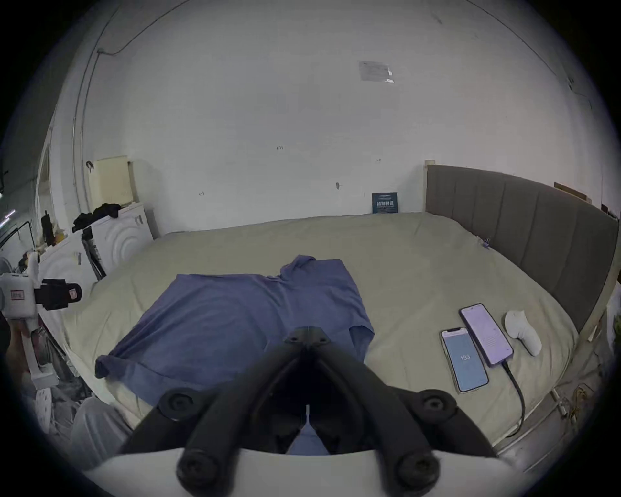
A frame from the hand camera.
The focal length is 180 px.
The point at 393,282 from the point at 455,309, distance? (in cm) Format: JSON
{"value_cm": 18.0}
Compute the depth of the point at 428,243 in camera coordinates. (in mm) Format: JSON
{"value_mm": 600}
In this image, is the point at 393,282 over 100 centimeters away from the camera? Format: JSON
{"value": false}
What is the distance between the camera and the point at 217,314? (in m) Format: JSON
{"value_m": 0.400}
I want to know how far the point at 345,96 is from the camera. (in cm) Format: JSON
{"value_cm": 86.5}
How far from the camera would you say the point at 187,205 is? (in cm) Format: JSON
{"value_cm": 121.3}
